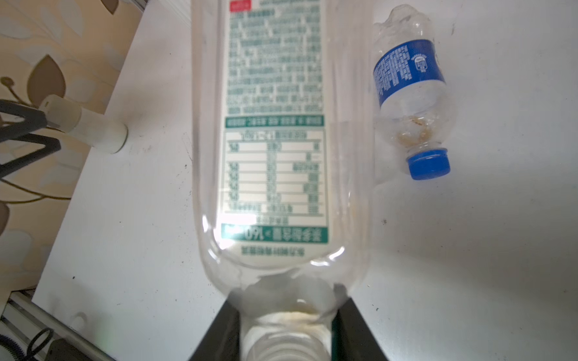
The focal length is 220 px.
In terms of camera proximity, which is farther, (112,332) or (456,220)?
(112,332)

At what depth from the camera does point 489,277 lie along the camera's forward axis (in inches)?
7.10

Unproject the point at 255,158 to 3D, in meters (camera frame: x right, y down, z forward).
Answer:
(-0.011, -0.007, 0.071)

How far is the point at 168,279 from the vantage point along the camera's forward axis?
0.995 feet

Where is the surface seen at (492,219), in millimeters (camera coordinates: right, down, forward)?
(172, 31, 189)

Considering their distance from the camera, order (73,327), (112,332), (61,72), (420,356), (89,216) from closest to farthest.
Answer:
(420,356), (112,332), (73,327), (89,216), (61,72)

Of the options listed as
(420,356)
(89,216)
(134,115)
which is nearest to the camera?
(420,356)

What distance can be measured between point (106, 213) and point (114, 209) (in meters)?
0.020

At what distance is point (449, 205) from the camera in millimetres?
203

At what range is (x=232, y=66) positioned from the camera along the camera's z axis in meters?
0.076

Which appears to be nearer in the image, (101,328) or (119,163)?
(101,328)

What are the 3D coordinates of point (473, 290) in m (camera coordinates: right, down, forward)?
(0.150, 0.084, 0.182)

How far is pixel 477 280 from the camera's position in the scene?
0.183 m

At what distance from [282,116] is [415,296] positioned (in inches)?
7.97

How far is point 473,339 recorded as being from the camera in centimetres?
17.5

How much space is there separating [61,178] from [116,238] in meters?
0.293

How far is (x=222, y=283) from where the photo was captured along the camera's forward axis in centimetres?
8.9

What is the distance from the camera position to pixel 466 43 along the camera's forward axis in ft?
0.770

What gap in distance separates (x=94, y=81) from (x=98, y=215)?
1.191 ft

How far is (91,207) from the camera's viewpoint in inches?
16.64

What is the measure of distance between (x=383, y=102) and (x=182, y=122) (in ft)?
1.096

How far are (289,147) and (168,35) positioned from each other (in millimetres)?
604

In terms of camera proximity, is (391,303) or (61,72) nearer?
(391,303)
